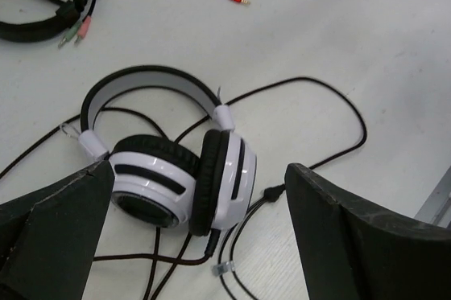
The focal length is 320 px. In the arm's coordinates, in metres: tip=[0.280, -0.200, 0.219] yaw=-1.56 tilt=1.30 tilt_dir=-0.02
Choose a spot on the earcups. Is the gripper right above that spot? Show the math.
Earcups: pixel (175, 179)
Going straight down, the gripper lands at: (185, 214)
Error right in the image ≈ -0.010 m
Error up in the image ≈ 0.024 m
Image right, in the arm's axes = (cos(yaw), sin(yaw)) = (cos(-1.56), sin(-1.56)) = (0.011, -1.000)
Image up, in the arm's axes = (-sin(yaw), cos(yaw)) = (1.000, 0.011)
Move = error right × image right + error up × image up = -0.010 × (0.011, -1.000) + 0.024 × (1.000, 0.011) = (0.024, 0.010) m
Goal = tip + move = (0.280, -0.200) + (0.024, 0.010) = (0.304, -0.190) m
Length of the move = √(0.024² + 0.010²) = 0.026 m
Lined up (within 0.02 m)? 0.026 ≥ 0.02, so no
